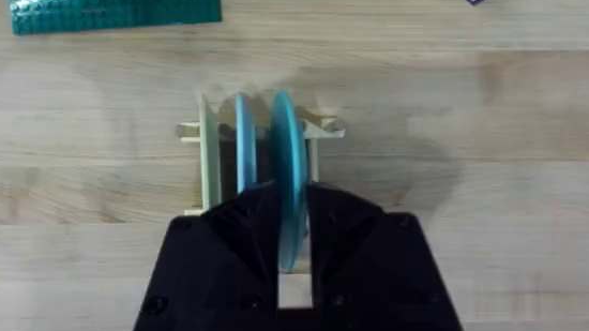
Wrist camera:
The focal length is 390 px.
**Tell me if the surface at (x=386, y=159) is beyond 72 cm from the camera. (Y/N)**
N

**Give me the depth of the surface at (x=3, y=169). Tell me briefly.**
About 30.8 cm from the camera.

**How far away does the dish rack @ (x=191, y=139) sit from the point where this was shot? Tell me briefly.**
30.0 cm from the camera.

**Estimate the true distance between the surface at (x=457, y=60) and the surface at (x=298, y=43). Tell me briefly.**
I get 13.2 cm.

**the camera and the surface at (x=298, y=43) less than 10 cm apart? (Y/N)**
N

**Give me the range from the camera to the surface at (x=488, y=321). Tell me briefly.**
Depth: 33.8 cm.

